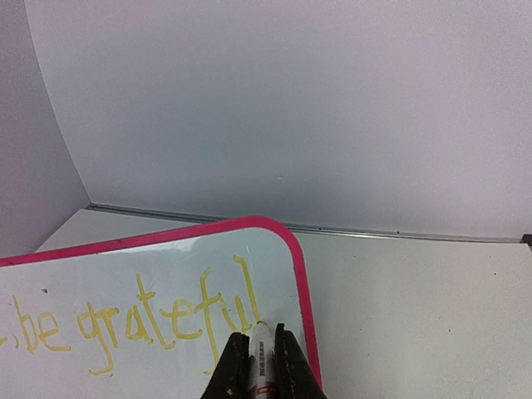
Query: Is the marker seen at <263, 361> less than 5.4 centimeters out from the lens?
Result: No
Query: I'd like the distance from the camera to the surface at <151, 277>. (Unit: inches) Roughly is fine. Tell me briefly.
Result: The estimated depth of the surface at <151, 277> from the camera is 6 inches.
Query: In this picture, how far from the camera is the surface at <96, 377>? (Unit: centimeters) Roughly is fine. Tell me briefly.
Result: The camera sees the surface at <96, 377> at a depth of 15 centimeters.
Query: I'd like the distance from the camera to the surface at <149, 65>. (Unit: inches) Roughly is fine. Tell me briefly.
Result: The surface at <149, 65> appears at a camera distance of 19 inches.
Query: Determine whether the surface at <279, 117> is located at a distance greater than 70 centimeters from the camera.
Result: No
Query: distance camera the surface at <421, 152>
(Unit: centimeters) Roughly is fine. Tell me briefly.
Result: The camera is separated from the surface at <421, 152> by 40 centimeters.
